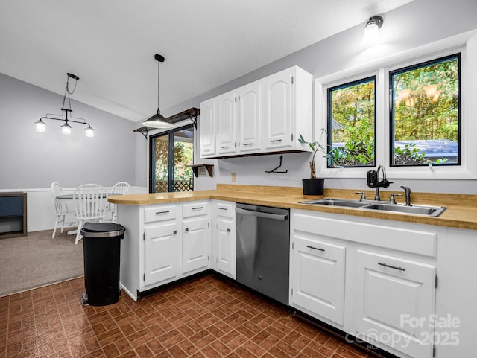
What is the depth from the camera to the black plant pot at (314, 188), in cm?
229.1
